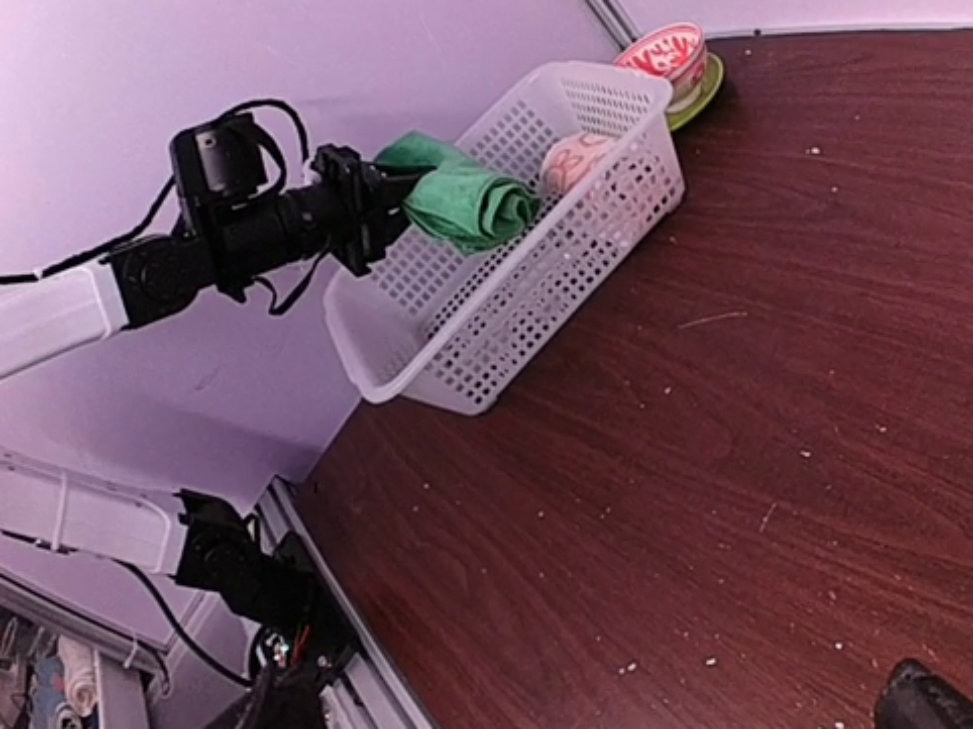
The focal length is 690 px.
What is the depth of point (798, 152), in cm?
53.9
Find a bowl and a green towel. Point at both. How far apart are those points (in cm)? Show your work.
Bowl: at (671, 53), depth ≈ 64.6 cm
Green towel: at (475, 209), depth ≈ 52.7 cm
Difference in the image plane ≈ 25.6 cm
Depth difference = 64.6 - 52.7 = 11.9 cm
Distance = sqrt(difference in the image plane^2 + depth difference^2) = sqrt(25.6^2 + 11.9^2) = 28.2 cm
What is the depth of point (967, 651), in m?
0.268
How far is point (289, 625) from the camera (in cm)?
54.4
